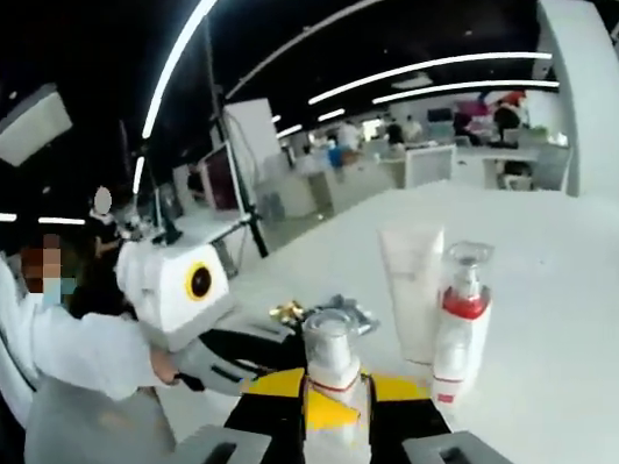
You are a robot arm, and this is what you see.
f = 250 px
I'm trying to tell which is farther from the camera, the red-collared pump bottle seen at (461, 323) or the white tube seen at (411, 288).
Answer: The white tube.
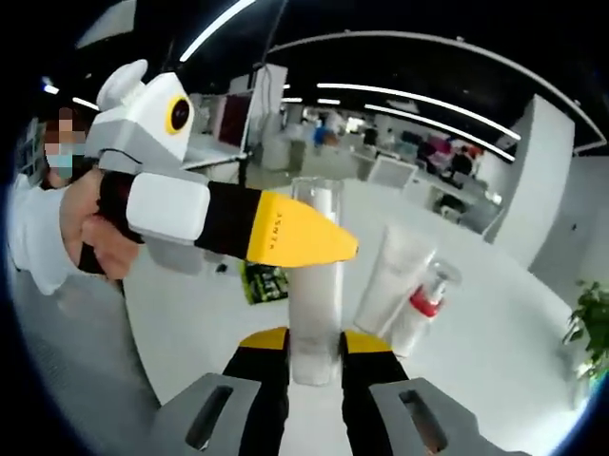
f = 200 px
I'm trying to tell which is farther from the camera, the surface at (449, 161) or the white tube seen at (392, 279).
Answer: The surface at (449, 161).
